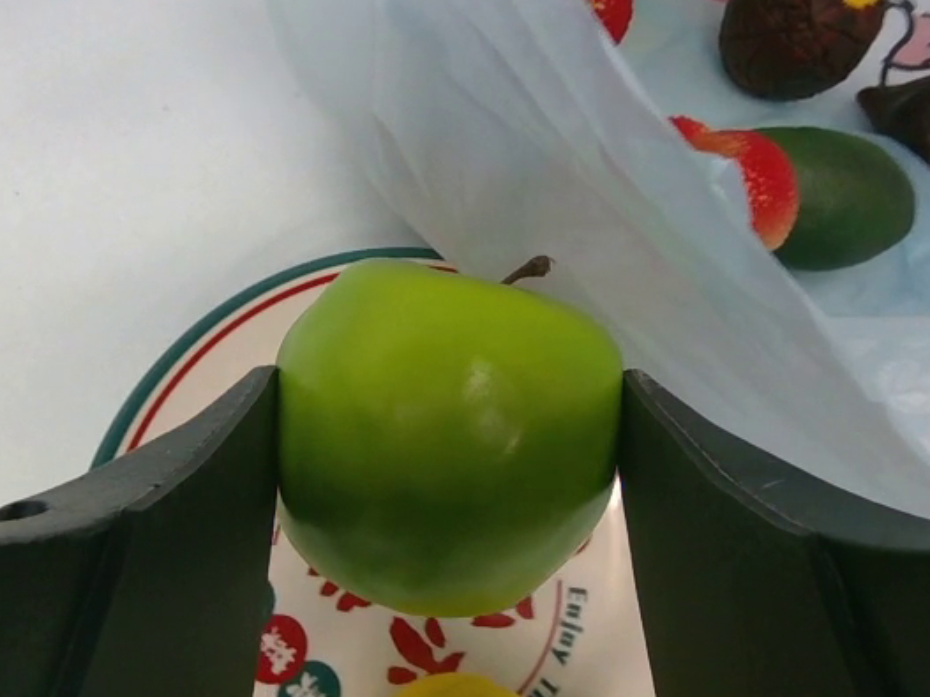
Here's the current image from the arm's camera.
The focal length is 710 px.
The glossy green apple appears at a camera distance of 123 mm.
Given the dark green fruit at 858,194 and the plate, the farther one from the lens is the dark green fruit.
The true width of the glossy green apple is 67 mm.
